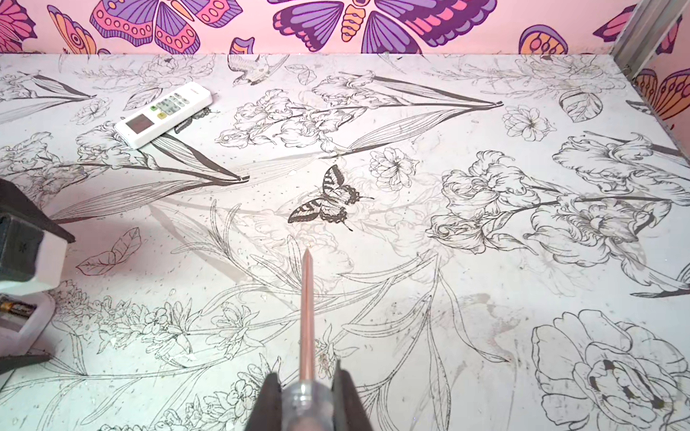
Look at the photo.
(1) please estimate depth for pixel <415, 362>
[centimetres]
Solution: 25.6 cm
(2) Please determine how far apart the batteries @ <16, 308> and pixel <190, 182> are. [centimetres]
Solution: 19.0 cm
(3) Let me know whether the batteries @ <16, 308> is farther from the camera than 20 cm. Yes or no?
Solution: Yes
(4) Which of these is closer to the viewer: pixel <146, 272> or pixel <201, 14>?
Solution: Pixel <146, 272>
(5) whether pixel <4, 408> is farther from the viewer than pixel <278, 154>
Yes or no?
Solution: No
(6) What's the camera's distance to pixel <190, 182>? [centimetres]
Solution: 36.3 cm
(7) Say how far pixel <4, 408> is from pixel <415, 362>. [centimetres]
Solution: 32.0 cm
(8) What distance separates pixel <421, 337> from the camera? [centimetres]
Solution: 26.8 cm
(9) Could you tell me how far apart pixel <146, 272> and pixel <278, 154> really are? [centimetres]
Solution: 19.1 cm
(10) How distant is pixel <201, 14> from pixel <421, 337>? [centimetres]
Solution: 58.5 cm
